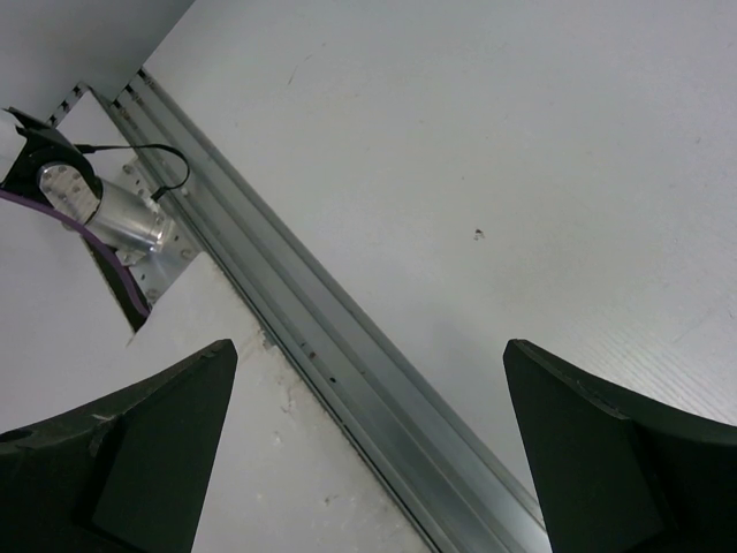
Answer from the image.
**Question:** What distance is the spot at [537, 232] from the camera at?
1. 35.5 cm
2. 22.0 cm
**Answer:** 1. 35.5 cm

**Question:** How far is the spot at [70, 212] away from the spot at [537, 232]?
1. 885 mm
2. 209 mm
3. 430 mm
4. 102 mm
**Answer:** 3. 430 mm

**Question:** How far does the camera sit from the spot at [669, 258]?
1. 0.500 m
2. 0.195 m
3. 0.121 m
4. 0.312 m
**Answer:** 4. 0.312 m

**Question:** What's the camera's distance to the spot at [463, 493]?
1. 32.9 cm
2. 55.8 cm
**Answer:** 1. 32.9 cm

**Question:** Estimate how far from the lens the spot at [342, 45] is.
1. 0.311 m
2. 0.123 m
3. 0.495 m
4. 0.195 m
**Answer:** 3. 0.495 m

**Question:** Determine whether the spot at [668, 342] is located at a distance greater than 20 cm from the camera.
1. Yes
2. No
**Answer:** 1. Yes

